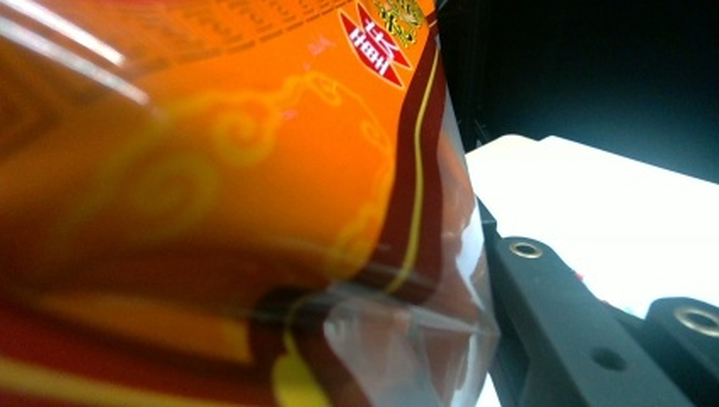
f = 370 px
is the camera less than 180 cm away from the point at (529, 36)
Write 1 for yes and 0 for no.
1

Camera distance of the point at (477, 311)? Answer in centimetres.
6.7

I'm checking: the point at (601, 217) further than 30 cm from the camera? Write 1 for yes and 0 for no.
1

Which of the point at (467, 60) or the point at (387, 356) is the shorter distance from the camera?
point at (387, 356)

What's the depth to the point at (594, 372)? Answer in centimetres.
4.8

